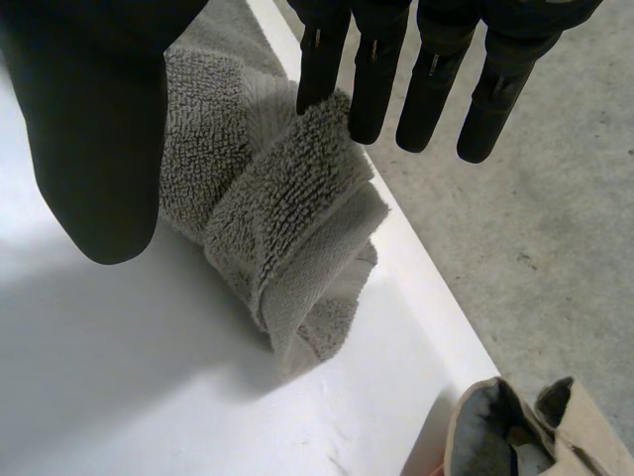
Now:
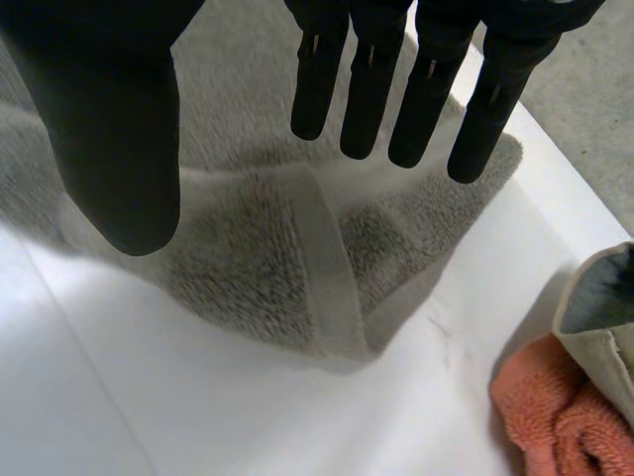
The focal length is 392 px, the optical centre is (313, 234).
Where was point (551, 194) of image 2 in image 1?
[433, 316]
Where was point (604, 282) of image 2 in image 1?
[480, 413]
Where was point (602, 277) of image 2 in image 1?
[478, 408]
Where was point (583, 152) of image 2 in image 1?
[457, 277]
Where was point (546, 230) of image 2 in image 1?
[430, 352]
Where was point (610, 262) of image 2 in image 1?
[484, 394]
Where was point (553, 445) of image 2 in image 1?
out of view
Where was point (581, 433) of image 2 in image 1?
out of view
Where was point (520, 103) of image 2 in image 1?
[410, 227]
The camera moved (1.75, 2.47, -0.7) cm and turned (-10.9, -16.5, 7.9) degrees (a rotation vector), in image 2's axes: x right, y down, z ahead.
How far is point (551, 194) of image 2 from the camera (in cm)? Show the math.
Match in image 1: (433, 316)
Lens distortion: small
With the camera's turn undone = (433, 316) rotated by (10.9, 16.5, -7.9) degrees = (575, 219)
Shift in y = 219 − 194 = 25 px
Pixels from centre = 219 − 234 = -15 px
Depth = (focal length × move down − pixels from centre × move ahead) / shift = (392 × 2.47 − (-15) × (-0.7)) / 25 = (968.24 − 10.5) / 25 = 957.74 / 25 = 38.3 cm
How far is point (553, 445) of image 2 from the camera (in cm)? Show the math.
Match in image 1: out of view, so can't triangulate
Depth ≈ 17.7 cm
